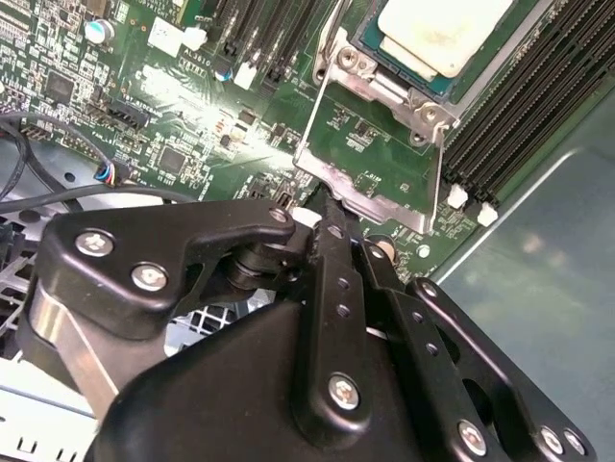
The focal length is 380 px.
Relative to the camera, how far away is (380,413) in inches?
2.76

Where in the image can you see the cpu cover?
(379, 204)

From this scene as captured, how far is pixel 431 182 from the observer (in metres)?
0.194

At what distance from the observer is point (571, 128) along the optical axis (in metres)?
0.183

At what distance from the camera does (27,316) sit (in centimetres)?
7.4

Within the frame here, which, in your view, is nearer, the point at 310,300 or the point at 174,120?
the point at 310,300

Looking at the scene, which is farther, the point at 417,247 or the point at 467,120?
the point at 417,247

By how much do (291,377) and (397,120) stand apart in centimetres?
14.6

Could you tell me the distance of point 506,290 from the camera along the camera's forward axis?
181 mm

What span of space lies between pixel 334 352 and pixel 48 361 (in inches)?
2.23

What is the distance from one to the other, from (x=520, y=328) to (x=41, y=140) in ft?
0.815

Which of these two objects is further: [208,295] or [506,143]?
[506,143]

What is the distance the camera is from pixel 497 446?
0.067 meters

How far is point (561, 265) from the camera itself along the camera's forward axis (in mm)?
161

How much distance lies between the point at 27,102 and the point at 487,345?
21.7 centimetres

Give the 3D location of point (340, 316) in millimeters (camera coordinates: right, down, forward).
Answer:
(7, 18, 81)

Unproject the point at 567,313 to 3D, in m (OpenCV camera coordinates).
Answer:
(0.104, 0.033, 0.150)

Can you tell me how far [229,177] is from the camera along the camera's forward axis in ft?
0.652
